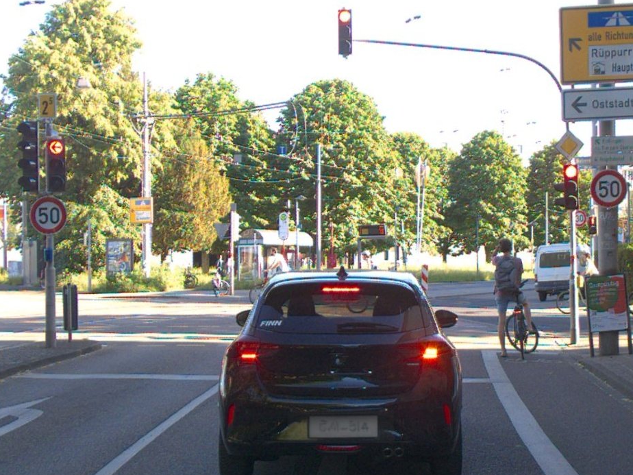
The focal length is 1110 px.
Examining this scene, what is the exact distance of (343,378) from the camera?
7158 mm

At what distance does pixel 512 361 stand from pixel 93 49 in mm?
46410

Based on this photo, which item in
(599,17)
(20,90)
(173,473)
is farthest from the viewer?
(20,90)

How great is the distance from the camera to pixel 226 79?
78.5 meters

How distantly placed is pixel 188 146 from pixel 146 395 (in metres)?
52.9

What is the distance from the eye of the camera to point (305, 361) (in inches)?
292

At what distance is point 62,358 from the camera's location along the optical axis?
1688cm

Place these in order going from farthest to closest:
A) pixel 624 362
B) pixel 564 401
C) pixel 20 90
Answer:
pixel 20 90
pixel 624 362
pixel 564 401

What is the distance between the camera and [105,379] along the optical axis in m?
14.2

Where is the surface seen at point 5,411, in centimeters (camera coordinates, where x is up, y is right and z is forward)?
(-167, -313, 1130)

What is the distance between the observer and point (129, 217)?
56.6 meters

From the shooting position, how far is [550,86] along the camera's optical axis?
17.9m

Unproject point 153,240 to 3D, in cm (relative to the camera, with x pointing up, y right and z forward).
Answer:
(-19, -950, 6529)

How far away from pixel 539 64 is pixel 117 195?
46302 millimetres

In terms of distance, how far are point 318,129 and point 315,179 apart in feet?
10.6

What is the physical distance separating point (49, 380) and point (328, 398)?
799 cm

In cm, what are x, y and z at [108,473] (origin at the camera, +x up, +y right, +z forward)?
(-160, -147, 793)

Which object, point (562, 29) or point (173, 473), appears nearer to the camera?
point (173, 473)

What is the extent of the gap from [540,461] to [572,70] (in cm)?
1056

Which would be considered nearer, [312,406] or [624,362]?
[312,406]

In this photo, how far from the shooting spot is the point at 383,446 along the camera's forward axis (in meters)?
7.60

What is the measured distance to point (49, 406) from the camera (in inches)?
465

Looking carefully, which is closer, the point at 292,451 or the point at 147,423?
the point at 292,451
